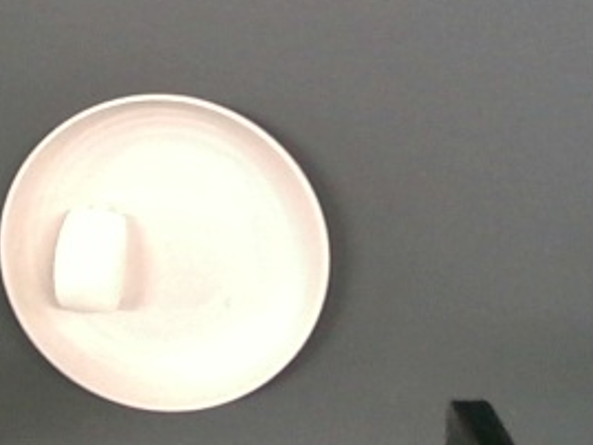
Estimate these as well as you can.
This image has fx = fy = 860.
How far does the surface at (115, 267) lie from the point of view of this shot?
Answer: I'd say 49.9 cm.
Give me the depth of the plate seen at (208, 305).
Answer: Approximately 53.5 cm.
